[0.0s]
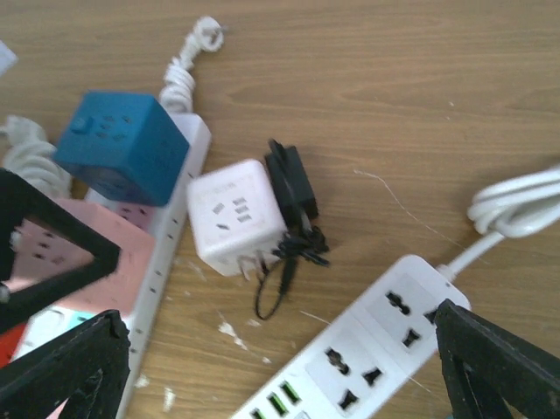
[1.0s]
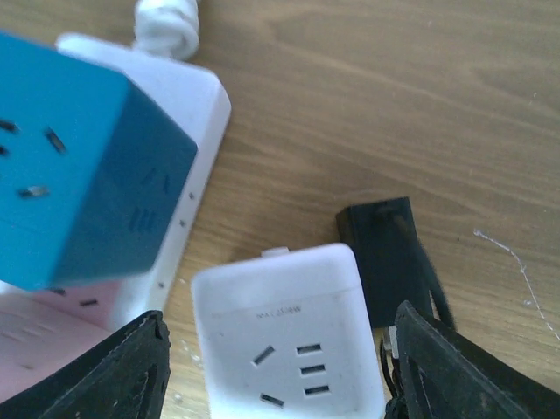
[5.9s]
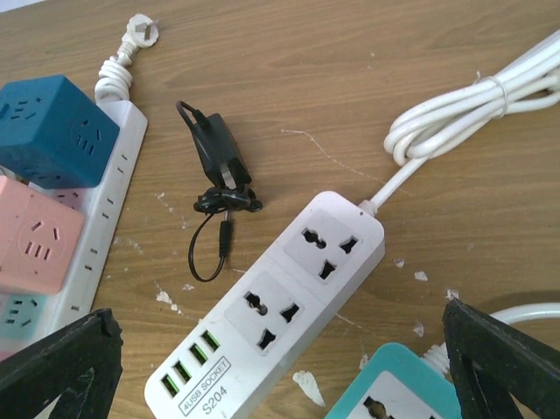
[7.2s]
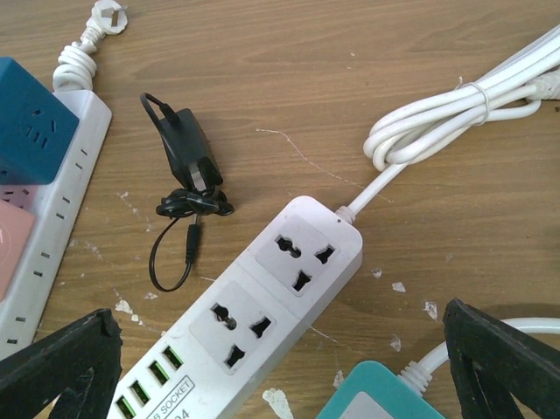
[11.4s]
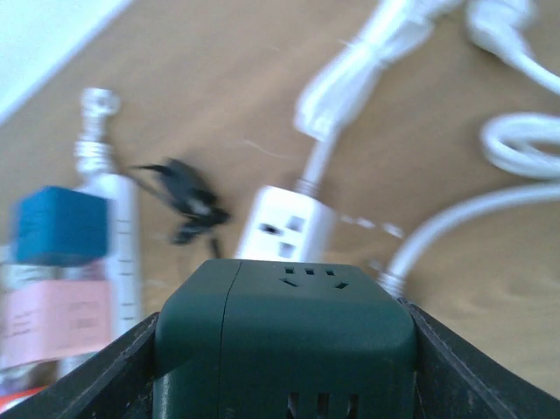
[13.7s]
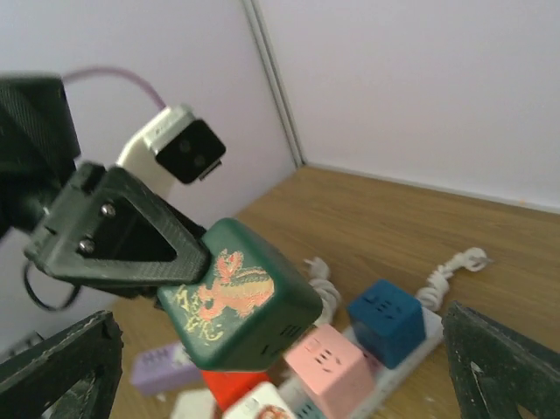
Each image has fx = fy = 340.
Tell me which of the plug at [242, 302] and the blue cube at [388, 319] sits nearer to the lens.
plug
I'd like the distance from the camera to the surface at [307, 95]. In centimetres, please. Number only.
80.9
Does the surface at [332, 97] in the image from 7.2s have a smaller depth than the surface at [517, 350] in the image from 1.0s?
No
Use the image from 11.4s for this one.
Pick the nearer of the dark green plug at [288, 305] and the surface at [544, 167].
dark green plug at [288, 305]
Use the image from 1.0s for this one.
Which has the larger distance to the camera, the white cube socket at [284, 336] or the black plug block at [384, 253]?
black plug block
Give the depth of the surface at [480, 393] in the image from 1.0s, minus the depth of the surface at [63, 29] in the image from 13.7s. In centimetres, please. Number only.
-51.4
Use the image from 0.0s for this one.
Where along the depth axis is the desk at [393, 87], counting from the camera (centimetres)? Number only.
30.6
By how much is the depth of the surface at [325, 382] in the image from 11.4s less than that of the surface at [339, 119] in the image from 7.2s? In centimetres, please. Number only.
18.7
